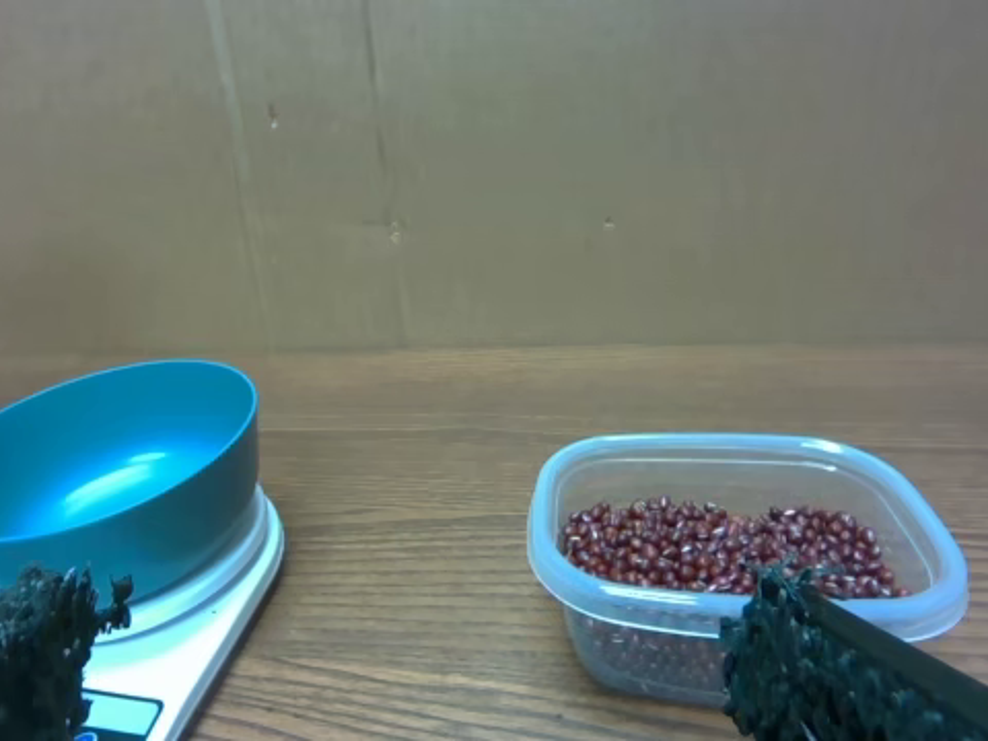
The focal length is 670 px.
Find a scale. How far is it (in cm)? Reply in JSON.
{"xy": [155, 665], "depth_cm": 30.3}
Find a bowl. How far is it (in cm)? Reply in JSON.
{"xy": [95, 480], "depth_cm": 40.7}
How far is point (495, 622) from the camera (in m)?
0.33
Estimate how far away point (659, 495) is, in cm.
33.5
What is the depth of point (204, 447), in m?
0.42
